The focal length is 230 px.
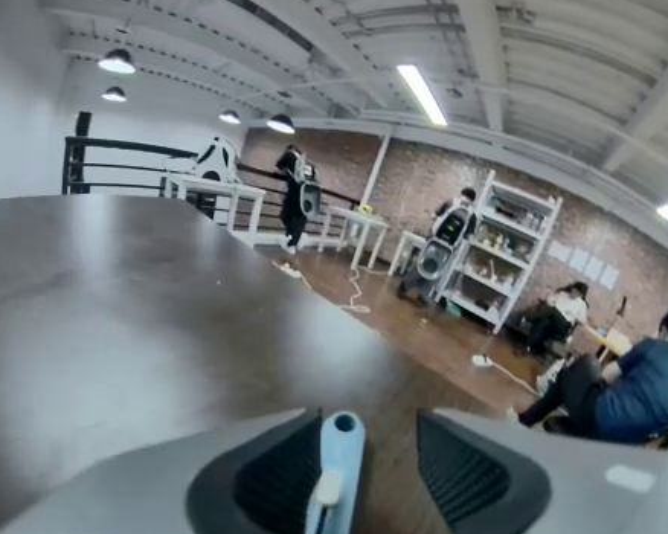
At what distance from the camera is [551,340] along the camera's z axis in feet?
7.943

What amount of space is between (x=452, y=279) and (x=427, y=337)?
159.4cm

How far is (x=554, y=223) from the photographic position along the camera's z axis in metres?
2.555

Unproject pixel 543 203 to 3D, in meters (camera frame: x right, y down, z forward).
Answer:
(2.573, -0.902, 2.197)

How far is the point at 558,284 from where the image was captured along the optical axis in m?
2.503

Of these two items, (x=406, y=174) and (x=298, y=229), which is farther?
(x=406, y=174)

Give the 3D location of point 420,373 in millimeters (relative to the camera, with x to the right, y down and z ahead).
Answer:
(91, 112, 216)

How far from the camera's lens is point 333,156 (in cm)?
479.5

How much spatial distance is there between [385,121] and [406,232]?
2.324 m

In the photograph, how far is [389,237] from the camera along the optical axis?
4250mm

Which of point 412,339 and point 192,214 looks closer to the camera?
point 192,214

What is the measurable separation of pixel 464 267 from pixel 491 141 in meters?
2.076

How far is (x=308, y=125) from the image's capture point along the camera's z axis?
5.135 metres

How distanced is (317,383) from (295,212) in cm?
282.8

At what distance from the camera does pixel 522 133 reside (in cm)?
268.9

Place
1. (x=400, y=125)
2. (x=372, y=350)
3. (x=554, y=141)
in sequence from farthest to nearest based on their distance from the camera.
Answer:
(x=400, y=125), (x=554, y=141), (x=372, y=350)

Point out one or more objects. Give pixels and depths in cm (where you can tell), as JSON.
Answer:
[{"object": "worktop", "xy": [104, 316]}, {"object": "utility knife", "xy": [331, 492], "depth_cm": 8.1}]

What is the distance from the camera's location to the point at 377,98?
3292mm
